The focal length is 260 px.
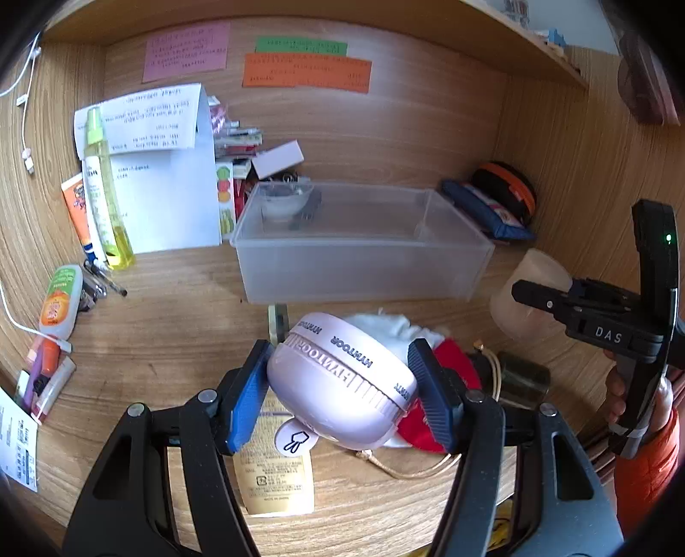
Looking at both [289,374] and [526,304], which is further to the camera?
[526,304]

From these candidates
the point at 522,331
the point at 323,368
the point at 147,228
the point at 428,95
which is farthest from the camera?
the point at 428,95

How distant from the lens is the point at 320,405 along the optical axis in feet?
0.263

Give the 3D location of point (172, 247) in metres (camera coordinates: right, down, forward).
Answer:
(-0.232, -0.043, 0.305)

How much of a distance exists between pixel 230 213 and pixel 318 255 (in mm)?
163

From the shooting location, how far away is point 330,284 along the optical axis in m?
0.272

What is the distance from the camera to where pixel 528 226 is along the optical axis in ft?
1.331

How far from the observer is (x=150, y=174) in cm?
24.1

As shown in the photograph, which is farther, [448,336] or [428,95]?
[428,95]

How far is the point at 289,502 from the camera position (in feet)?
0.376

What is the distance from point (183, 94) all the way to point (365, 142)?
0.334 metres

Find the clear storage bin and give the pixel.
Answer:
[364,270]

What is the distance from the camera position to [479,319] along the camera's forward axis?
0.269m

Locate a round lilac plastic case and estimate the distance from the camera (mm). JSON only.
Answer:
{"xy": [343, 381], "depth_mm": 82}

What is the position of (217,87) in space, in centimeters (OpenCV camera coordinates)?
(-19.0, -29.3, 28.9)

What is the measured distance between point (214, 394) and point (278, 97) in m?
0.422

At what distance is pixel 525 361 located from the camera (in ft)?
0.656

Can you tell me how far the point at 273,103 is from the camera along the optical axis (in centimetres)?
34.0

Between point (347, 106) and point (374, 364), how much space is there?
44.0cm
